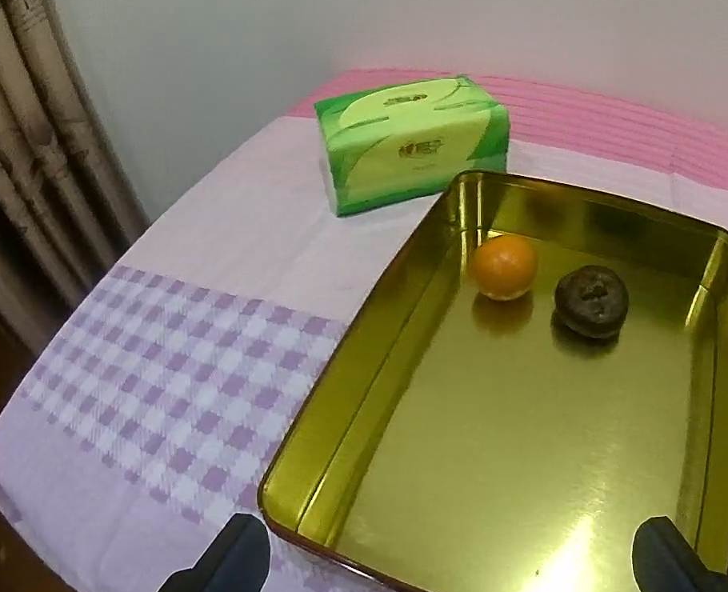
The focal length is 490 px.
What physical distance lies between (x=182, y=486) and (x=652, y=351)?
264 millimetres

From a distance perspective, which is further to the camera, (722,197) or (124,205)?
(124,205)

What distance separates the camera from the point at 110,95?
0.87 m

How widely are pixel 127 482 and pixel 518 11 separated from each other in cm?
54.8

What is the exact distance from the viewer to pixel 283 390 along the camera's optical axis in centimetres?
26.4

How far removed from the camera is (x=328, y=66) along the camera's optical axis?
62.7 cm

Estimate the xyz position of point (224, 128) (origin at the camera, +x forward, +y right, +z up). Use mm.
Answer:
(802, -247, 295)

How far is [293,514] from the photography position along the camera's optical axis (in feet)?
0.65

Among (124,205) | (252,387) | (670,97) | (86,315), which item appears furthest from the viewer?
(124,205)

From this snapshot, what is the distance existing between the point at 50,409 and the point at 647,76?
616 mm

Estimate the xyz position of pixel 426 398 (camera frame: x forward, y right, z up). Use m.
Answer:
(0.242, 0.031, -0.051)

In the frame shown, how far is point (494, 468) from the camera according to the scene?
0.21 metres

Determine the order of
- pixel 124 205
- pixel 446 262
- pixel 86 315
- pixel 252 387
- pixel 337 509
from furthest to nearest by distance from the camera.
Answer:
pixel 124 205 > pixel 86 315 > pixel 446 262 > pixel 252 387 > pixel 337 509

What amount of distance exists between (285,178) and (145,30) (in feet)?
1.85

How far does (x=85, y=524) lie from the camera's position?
22.9 cm

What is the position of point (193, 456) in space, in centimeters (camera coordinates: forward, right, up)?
(24.5, -9.5, -8.2)

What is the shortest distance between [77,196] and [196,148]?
1.058 ft

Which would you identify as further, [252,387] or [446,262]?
[446,262]

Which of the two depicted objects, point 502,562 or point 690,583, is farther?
point 502,562

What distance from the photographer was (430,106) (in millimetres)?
339

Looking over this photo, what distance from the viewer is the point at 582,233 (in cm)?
28.4

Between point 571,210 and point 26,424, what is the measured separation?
15.70 inches

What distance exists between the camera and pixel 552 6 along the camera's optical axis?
43.1 cm
